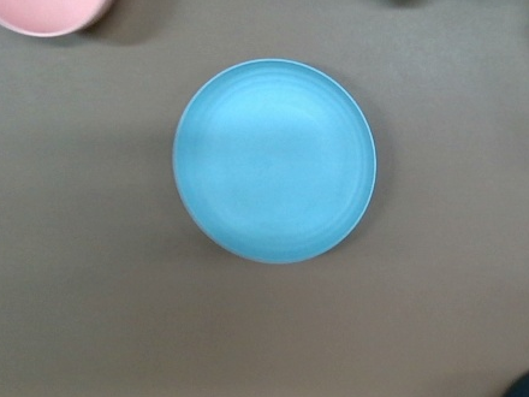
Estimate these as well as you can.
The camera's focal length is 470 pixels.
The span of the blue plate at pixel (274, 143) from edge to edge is 8.0 inches.
